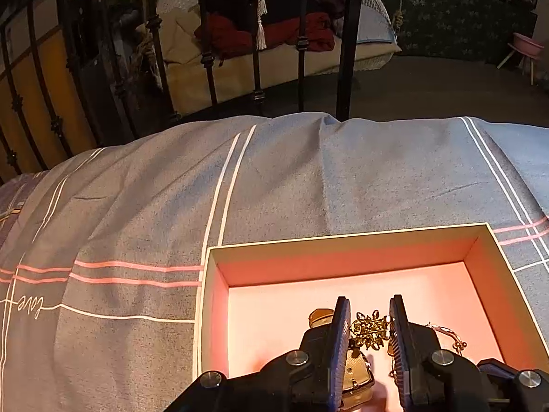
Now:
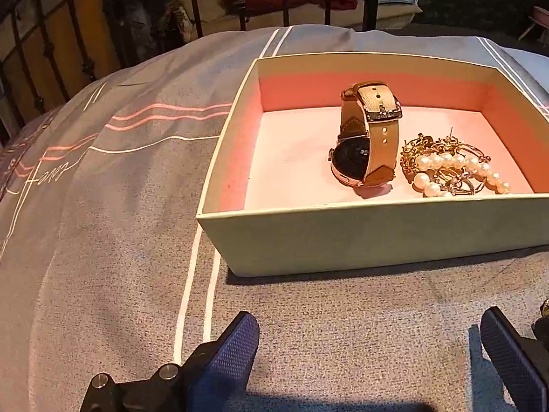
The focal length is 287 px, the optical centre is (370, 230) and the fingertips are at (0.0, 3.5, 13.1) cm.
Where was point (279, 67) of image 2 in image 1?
[236, 254]
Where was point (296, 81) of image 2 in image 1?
[258, 265]
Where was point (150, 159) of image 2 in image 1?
[126, 346]
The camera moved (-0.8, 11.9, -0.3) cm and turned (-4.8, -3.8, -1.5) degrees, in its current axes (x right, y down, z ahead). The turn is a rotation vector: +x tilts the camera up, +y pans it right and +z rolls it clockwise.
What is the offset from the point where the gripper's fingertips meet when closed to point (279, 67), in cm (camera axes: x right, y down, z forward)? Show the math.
Match in image 1: (236, 254)
Lens distortion: too large to triangulate
Depth ~ 17.8 cm
Right of the camera ~ -6.7 cm
Down from the camera ~ -12.0 cm
Offset = (right, down, depth) - fingertips = (-6.7, -12.0, 17.8) - (0.0, 3.5, 13.1) = (-6.7, -15.5, 4.7) cm
Between the fingers? no
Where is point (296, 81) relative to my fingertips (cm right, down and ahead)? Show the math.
Match in image 1: (258, 265)
Lens distortion: too large to triangulate
Depth ~ 19.1 cm
Right of the camera ~ -5.6 cm
Down from the camera ~ -11.3 cm
Offset = (right, down, depth) - fingertips = (-5.6, -11.3, 19.1) - (0.0, 3.5, 13.1) = (-5.6, -14.8, 6.0) cm
Between the fingers? no
